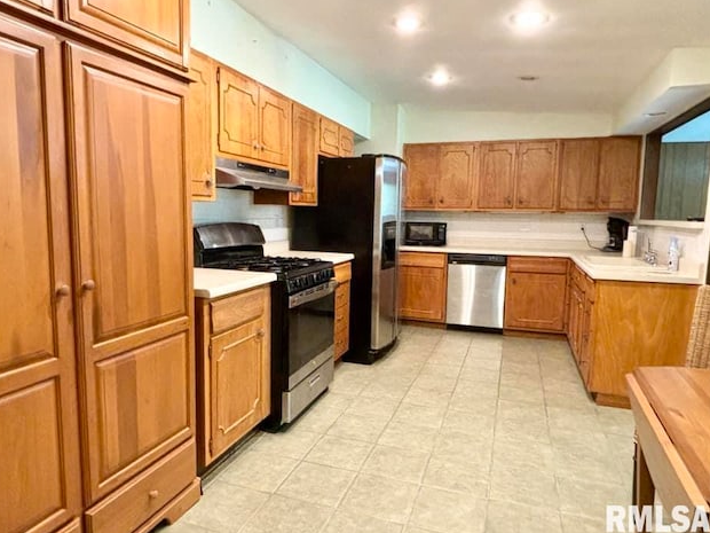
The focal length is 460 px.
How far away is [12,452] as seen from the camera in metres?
1.27

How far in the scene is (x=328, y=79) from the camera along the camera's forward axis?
3962 mm

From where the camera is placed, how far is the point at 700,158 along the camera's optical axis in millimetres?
3627

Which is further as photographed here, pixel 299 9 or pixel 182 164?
pixel 299 9

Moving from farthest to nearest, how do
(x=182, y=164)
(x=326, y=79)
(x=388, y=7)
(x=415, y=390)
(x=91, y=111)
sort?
(x=326, y=79), (x=415, y=390), (x=388, y=7), (x=182, y=164), (x=91, y=111)

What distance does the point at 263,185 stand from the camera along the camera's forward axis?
2.82 m

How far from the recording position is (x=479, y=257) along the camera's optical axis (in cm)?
486

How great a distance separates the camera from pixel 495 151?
514cm

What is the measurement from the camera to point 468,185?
17.2 ft

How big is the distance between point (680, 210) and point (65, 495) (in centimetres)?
454

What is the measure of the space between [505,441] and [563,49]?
8.22 ft

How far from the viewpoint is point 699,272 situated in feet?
9.80

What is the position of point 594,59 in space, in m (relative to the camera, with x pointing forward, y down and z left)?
(3.19, -1.42, -1.65)

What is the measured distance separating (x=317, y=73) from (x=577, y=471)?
3.29 m

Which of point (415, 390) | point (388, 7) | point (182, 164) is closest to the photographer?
point (182, 164)

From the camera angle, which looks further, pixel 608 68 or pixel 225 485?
pixel 608 68

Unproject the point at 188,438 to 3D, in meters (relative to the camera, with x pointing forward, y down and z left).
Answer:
(1.97, 0.73, 0.71)

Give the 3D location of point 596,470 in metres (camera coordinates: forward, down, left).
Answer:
(2.31, 1.02, -1.20)

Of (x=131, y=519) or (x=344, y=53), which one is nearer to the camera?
(x=131, y=519)

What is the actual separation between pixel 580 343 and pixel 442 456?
187 cm

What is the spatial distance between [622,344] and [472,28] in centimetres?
223

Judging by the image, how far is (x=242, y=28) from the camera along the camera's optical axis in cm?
278

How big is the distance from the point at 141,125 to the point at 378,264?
2.43 meters
